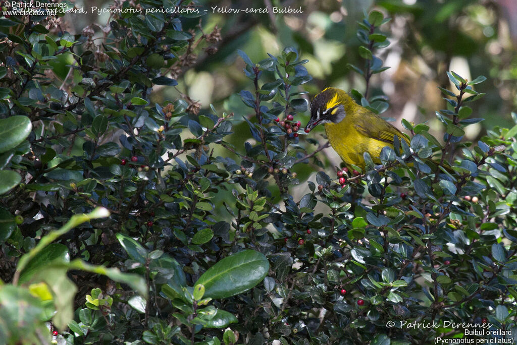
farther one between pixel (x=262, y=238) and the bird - The bird.
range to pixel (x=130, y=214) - 54.7 centimeters.
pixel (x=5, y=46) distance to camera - 56.2 centimeters.
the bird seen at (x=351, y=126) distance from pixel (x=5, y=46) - 43.3 centimeters.
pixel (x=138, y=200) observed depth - 55.4 centimeters.
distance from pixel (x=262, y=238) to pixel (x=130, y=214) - 10.3 centimeters.
